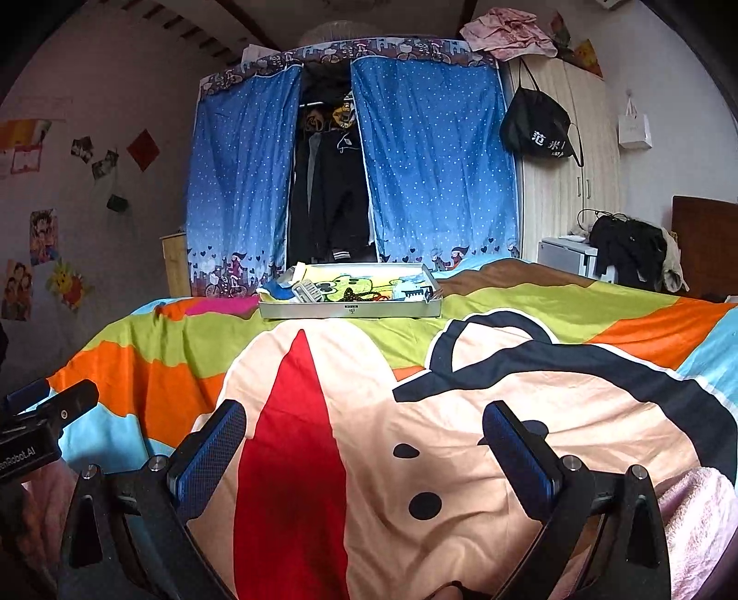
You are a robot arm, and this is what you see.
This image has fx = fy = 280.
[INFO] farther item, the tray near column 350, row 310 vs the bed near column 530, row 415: the tray
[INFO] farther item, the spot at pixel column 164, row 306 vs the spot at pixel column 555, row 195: the spot at pixel column 555, row 195
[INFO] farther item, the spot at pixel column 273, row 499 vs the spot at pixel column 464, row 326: the spot at pixel column 464, row 326
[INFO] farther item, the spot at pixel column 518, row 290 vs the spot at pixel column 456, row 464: the spot at pixel column 518, row 290
